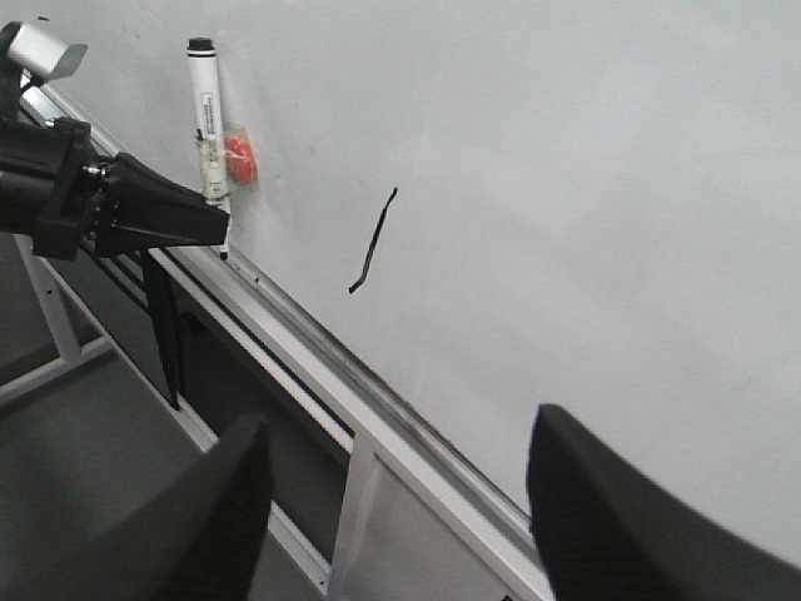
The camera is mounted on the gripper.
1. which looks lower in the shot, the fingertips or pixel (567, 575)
In the shot, pixel (567, 575) appears lower than the fingertips.
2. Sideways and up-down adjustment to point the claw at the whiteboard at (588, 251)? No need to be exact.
The offset is 7 centimeters right and 0 centimeters up.
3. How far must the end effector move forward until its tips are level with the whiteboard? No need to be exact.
Still 12 centimeters.
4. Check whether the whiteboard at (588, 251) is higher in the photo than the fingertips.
Yes.
